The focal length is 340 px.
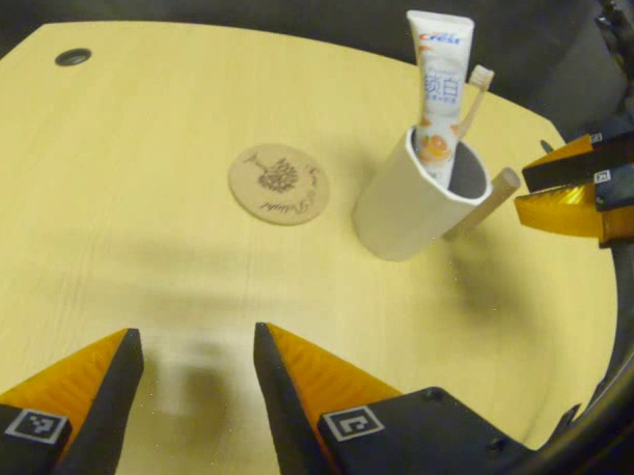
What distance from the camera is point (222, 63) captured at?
363 millimetres

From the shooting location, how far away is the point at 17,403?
0.189ft

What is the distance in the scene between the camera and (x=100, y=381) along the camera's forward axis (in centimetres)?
8.6

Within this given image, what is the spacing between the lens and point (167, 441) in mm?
163

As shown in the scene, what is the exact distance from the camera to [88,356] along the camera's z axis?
0.099m

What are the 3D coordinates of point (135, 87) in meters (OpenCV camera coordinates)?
(-0.193, -0.193, 0.295)

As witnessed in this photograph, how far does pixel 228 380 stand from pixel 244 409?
0.027m

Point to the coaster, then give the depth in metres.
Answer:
(280, 184), 0.286 metres

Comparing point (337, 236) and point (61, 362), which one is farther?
point (337, 236)

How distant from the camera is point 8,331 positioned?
0.146 m

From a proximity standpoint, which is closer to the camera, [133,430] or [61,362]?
[61,362]

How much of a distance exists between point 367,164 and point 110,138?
26.0 cm

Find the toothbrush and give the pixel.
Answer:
(476, 94)

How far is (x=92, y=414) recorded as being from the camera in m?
0.068

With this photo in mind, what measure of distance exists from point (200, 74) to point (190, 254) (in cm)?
26.8

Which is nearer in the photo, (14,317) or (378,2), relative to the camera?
(14,317)

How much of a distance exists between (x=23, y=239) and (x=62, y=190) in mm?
60

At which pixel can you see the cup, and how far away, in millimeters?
(393, 212), 243 millimeters

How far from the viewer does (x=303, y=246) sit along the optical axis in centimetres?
26.6

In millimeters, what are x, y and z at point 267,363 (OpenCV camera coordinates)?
(-15, 56, 122)
